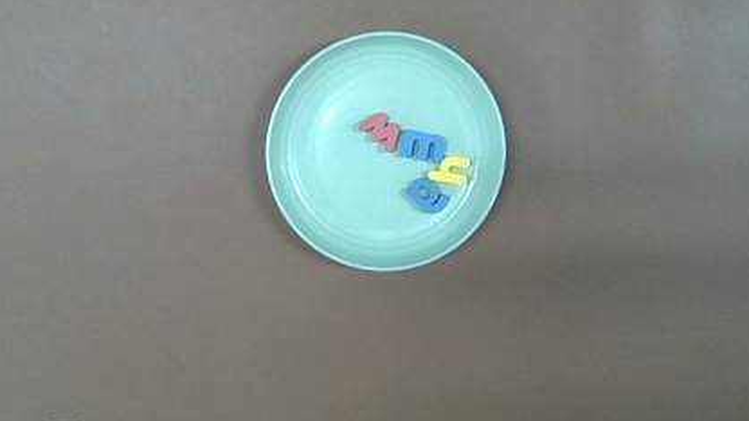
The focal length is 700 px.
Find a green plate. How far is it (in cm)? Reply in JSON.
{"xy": [330, 177], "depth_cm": 60.5}
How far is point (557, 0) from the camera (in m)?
0.590
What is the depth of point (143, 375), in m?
0.633
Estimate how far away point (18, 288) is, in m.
0.622
